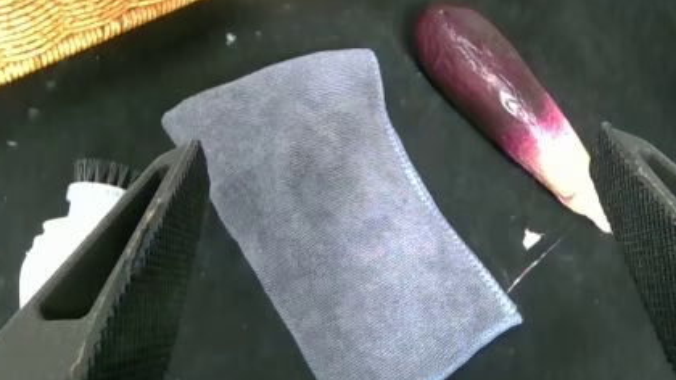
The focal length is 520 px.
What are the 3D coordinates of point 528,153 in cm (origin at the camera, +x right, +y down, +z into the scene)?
(10.8, -2.0, 28.9)

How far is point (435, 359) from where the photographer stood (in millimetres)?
235

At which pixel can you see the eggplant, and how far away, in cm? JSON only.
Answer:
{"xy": [504, 107], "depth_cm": 28.3}

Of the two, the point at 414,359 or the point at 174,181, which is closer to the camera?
the point at 174,181

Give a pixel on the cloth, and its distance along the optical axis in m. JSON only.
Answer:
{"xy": [335, 251], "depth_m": 0.240}

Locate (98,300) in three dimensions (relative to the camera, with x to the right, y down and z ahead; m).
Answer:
(-0.034, 0.016, 0.076)

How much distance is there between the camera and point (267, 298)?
0.823 ft

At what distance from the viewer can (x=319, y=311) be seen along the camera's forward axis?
232 millimetres

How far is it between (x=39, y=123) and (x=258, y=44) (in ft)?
0.380

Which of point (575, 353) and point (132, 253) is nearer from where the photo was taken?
point (132, 253)

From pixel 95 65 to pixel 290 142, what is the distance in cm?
10.9

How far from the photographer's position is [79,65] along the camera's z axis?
0.260 meters

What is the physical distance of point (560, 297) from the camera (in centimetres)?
28.9

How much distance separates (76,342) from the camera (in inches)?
2.76

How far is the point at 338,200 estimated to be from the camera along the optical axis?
0.249 m

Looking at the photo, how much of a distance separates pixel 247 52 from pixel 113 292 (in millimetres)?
228

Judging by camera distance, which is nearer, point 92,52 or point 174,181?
point 174,181

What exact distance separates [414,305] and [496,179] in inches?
3.98

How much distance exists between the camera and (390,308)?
0.239 metres
